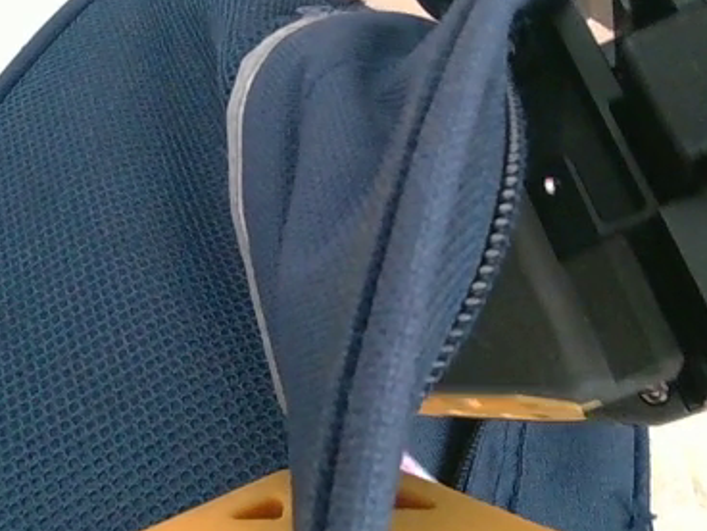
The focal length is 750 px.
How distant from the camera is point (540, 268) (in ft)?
0.360

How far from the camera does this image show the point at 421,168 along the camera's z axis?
0.229 ft

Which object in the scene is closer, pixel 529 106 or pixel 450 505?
pixel 450 505

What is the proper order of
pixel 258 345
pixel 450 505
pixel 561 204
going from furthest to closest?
pixel 258 345
pixel 561 204
pixel 450 505

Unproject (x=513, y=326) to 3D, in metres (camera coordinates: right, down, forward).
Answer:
(0.023, 0.009, 0.111)

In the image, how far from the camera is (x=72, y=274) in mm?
154

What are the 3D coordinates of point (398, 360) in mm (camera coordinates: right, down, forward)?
(4, 8, 64)

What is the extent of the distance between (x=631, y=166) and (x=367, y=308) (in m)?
0.053

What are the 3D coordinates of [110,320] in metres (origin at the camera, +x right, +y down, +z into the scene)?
(-0.049, 0.011, 0.151)

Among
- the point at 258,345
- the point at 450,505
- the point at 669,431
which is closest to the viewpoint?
the point at 450,505

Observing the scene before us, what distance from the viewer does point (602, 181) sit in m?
0.106

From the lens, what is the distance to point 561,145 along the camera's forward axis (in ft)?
0.358

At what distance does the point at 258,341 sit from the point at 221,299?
1.2 centimetres

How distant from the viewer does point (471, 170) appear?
7.5cm

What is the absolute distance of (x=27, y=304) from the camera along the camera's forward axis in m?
0.149

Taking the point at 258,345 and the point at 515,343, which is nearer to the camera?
the point at 515,343

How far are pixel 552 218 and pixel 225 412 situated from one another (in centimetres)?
7.5

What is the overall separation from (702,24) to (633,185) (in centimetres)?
2.2

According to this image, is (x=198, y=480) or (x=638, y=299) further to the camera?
(x=198, y=480)

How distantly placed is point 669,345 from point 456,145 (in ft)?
0.169

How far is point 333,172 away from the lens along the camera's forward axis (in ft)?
0.346

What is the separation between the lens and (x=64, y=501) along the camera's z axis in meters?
0.137
